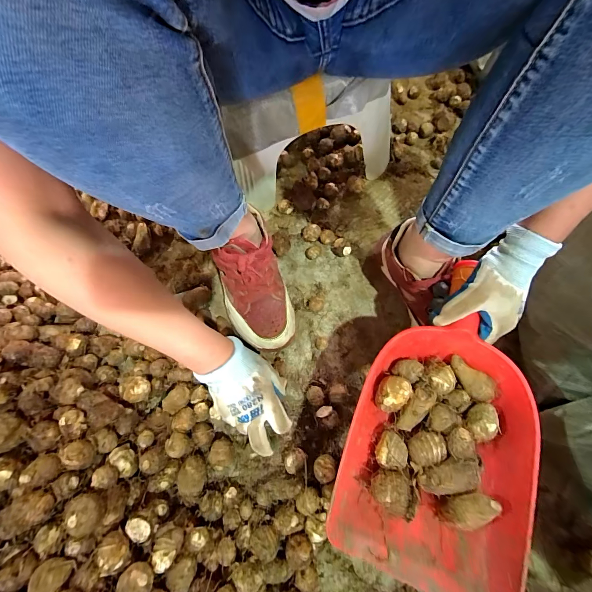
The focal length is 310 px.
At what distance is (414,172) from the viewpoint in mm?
602

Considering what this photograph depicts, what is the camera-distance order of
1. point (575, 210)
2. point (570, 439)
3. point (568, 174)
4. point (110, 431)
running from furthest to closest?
point (110, 431), point (570, 439), point (575, 210), point (568, 174)

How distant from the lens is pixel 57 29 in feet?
0.323

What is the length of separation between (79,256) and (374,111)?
46.3 cm

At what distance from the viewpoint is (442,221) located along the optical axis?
1.012 feet

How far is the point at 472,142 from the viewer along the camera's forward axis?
0.222 m

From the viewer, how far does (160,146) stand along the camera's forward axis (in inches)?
6.35

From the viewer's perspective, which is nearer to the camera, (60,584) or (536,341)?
(60,584)

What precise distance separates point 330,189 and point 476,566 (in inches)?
21.42

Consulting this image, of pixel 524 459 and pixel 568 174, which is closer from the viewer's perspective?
pixel 568 174

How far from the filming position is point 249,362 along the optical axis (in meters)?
0.367

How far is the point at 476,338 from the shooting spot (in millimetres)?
346

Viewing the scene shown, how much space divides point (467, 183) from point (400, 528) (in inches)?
13.06

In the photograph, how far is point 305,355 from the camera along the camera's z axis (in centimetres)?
47.5

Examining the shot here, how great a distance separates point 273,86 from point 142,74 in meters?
0.257

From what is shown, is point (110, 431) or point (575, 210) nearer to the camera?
point (575, 210)

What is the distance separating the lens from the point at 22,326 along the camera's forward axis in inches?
18.32

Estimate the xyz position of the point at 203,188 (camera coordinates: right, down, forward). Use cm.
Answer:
(-7.4, -8.6, 24.5)

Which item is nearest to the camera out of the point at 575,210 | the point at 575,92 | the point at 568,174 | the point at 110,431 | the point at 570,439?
the point at 575,92

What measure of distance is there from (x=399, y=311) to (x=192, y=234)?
1.127 ft

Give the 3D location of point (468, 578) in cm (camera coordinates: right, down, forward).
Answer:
(15.7, 25.7, 27.8)

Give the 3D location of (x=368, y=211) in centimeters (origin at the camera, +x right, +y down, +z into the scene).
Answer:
(13.4, -15.5, 56.2)

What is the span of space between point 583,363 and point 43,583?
2.108 feet
